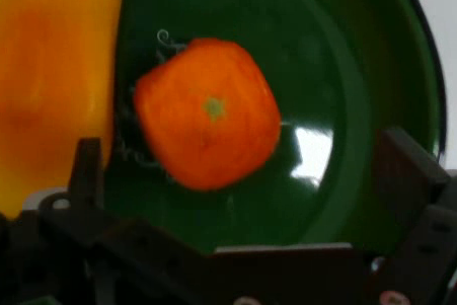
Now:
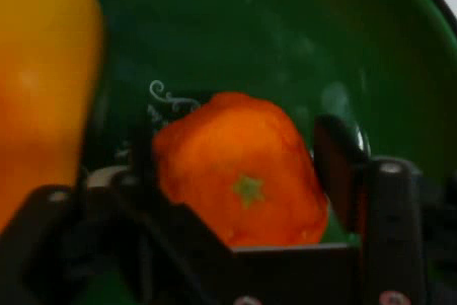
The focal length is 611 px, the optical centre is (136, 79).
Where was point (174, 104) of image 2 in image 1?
[177, 48]
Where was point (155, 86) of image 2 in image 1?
[161, 34]
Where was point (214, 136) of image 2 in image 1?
[204, 63]
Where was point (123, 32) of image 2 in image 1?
out of view
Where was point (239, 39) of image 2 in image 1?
out of view
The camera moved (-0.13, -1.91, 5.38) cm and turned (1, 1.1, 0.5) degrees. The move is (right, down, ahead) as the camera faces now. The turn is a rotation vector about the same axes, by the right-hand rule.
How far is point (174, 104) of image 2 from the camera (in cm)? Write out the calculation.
Same point in image 1: (177, 48)
Lens distortion: small
Corrected for the turn = (177, 48) rotated by (-1, -1.1, -0.5) degrees = (165, 58)
Shift in y = 58 - 104 = -46 px
Pixels from centre = 58 - 79 = -21 px
Depth = (focal length * move down - pixels from centre * move ahead) / shift = (611 * (-1.91) - (-21) * 5.38) / (-46) = (-1167.01 - (-112.98)) / (-46) = -1054.03 / (-46) = 22.9 cm
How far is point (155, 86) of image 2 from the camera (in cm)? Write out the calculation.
Same point in image 1: (161, 34)
Lens distortion: small
Corrected for the turn = (161, 34) rotated by (-1, -1.1, -0.5) degrees = (149, 45)
Shift in y = 45 - 86 = -41 px
Pixels from centre = 45 - 79 = -34 px
Depth = (focal length * move down - pixels from centre * move ahead) / shift = (611 * (-1.91) - (-34) * 5.38) / (-41) = (-1167.01 - (-182.92)) / (-41) = -984.09 / (-41) = 24.0 cm
